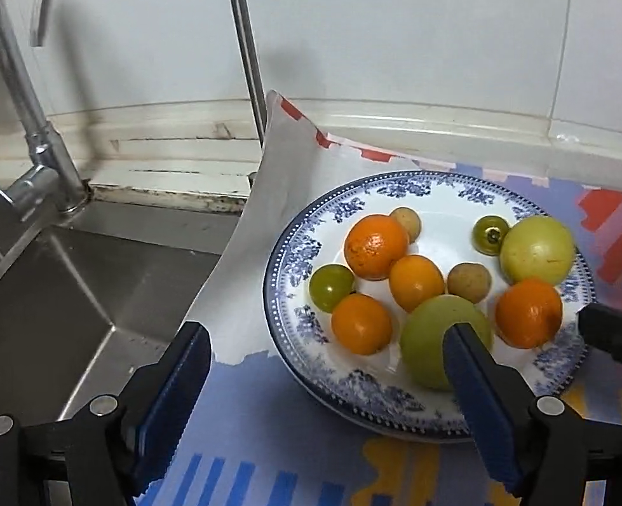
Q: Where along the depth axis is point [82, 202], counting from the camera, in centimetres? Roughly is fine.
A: Close to 39 centimetres.
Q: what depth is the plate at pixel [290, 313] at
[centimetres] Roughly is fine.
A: Depth: 23 centimetres.
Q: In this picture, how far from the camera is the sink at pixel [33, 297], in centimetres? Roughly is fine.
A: Looks like 31 centimetres.
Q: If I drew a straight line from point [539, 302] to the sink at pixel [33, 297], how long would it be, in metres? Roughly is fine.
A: 0.41 metres
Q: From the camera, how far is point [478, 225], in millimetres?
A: About 248 millimetres.
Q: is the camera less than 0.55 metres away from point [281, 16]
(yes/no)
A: yes
